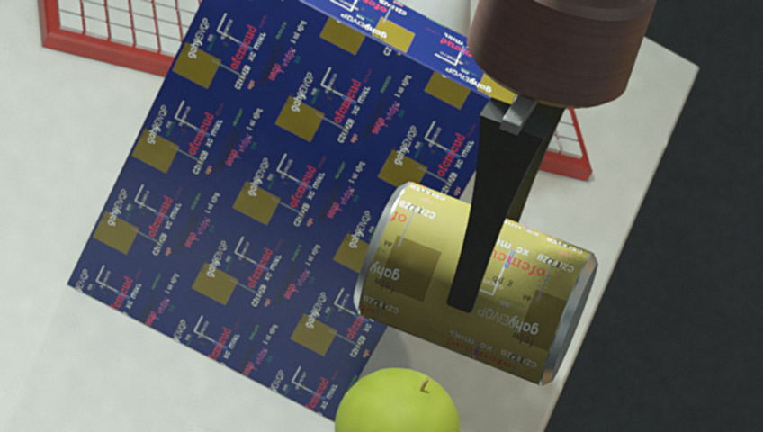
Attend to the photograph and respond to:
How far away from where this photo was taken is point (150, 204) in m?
1.948

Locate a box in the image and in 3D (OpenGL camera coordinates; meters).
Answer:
(282, 182), at (-0.061, 0.021, -1.915)

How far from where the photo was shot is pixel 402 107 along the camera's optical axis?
186.6 cm

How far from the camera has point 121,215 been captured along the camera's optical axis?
1.957 m

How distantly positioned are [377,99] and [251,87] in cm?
7.9

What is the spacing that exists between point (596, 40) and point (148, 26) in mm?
787

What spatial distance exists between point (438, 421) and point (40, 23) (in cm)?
46.3

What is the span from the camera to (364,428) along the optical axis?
1.929 metres

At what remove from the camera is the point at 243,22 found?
186.2cm

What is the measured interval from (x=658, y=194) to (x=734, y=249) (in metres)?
0.116

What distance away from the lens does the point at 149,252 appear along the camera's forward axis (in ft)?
6.454

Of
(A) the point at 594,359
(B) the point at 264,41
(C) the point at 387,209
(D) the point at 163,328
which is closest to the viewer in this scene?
(C) the point at 387,209

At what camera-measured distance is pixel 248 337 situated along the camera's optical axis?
6.507ft

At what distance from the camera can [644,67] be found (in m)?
2.498

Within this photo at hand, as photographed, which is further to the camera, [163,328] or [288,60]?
[163,328]

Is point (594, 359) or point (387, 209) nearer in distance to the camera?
point (387, 209)

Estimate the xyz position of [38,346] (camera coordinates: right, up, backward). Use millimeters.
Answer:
(-215, -82, -1940)

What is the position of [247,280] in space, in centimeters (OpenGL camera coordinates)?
(-8.5, -4.1, -196.0)
